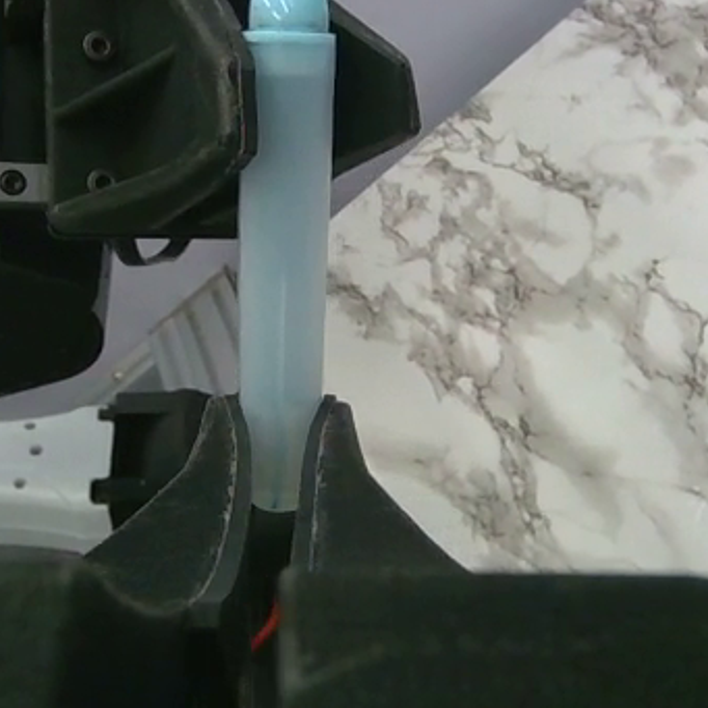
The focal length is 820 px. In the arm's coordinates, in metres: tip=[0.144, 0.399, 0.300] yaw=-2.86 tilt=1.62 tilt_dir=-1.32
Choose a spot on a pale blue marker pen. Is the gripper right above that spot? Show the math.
Pale blue marker pen: pixel (291, 42)
Where the gripper would land: (290, 423)
Gap right in the image ≈ 0.034 m
Gap up in the image ≈ 0.025 m
Image right, in the arm's axes = (cos(yaw), sin(yaw)) = (cos(-2.86), sin(-2.86)) = (-0.961, -0.278)
Image up, in the arm's axes = (-sin(yaw), cos(yaw)) = (0.278, -0.961)
Move = gap right * image right + gap up * image up = 0.034 * (-0.961, -0.278) + 0.025 * (0.278, -0.961) = (-0.026, -0.033) m
New position = tip + move = (0.144, 0.399) + (-0.026, -0.033) = (0.118, 0.366) m
Distance to move = sqrt((-0.026)^2 + (-0.033)^2) = 0.042 m
Lined up (within 0.02 m)? 0.042 >= 0.02, so no
